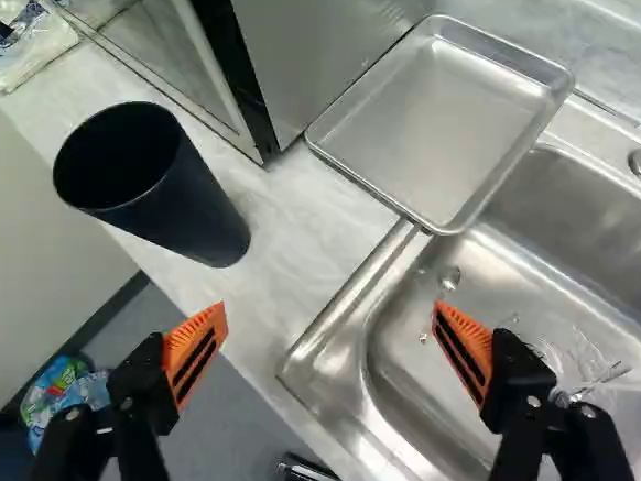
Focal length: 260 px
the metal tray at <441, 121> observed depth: 37.3 centimeters
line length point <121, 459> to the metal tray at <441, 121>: 44.6 centimeters
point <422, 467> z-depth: 23.6 centimeters
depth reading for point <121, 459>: 8.5 centimeters
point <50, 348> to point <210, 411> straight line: 72.8 centimeters
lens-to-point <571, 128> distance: 35.4 centimeters
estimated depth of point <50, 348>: 107.5 centimeters
